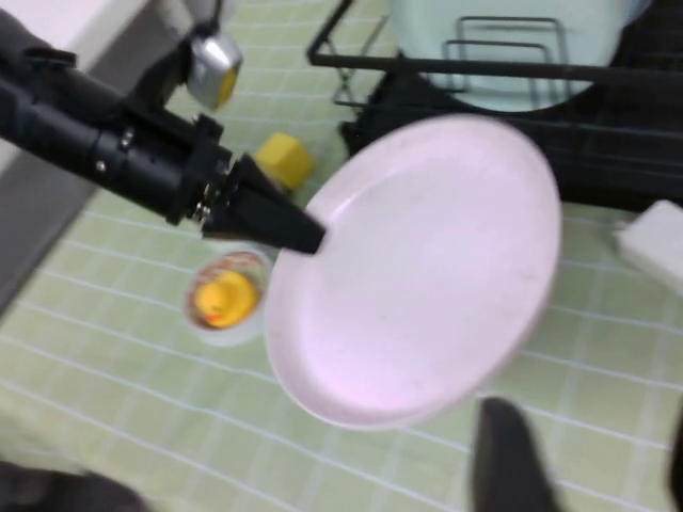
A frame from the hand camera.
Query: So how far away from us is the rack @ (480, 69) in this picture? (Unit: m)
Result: roughly 0.452 metres
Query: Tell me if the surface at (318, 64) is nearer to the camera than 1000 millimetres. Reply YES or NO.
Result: YES
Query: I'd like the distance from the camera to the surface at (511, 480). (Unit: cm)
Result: roughly 8.9 centimetres
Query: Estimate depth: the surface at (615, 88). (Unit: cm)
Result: roughly 53.7 centimetres
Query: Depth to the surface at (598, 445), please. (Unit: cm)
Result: roughly 40.8 centimetres
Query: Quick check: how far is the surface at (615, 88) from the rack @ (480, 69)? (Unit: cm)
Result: roughly 15.5 centimetres
